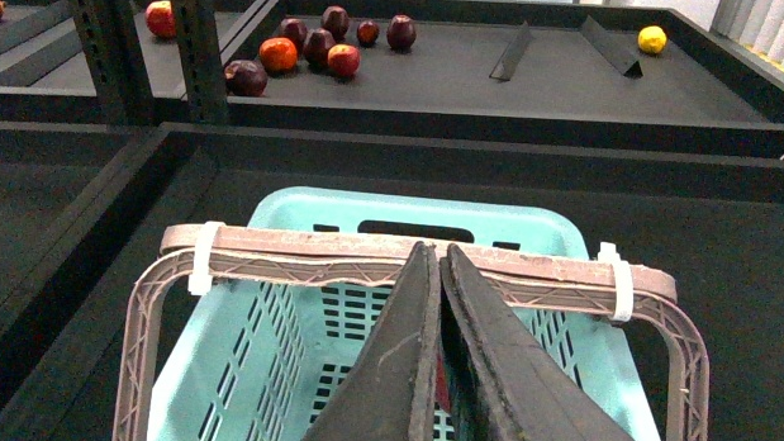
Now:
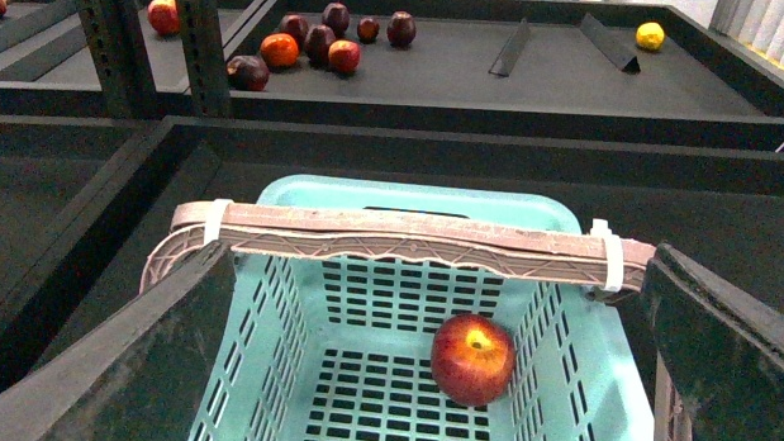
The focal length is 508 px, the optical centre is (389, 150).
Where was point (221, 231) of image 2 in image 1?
[211, 256]
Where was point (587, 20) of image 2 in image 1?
[588, 24]
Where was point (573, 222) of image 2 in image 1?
[577, 238]
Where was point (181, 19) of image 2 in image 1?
[178, 24]
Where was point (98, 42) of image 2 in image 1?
[92, 47]
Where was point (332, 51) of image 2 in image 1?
[331, 55]
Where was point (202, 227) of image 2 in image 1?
[191, 251]
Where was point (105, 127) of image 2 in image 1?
[101, 134]
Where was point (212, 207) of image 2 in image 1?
[202, 230]
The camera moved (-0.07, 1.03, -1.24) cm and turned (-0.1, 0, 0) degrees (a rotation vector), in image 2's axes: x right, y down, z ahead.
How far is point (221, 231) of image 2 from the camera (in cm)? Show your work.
In image 1: (211, 256)
Lens distortion: small
Without the rotation = (211, 256) rotated by (0.1, 0, 0) degrees = (211, 255)
Disparity in y = 255 - 231 = 24 px
Pixels from centre = 255 - 150 = 105 px
Depth = (focal length × move down - pixels from centre × move ahead) / disparity = (508 × 1.03 - 105 × (-1.24)) / 24 = (523.24 - (-130.2)) / 24 = 653.44 / 24 = 27.2 cm
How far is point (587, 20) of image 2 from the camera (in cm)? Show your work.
In image 1: (588, 24)
Lens distortion: small
Without the rotation = (588, 24) rotated by (0.1, 0, 0) degrees = (588, 23)
Disparity in y = 23 - 20 = 3 px, too small to triangulate
Depth ≈ 145.6 cm
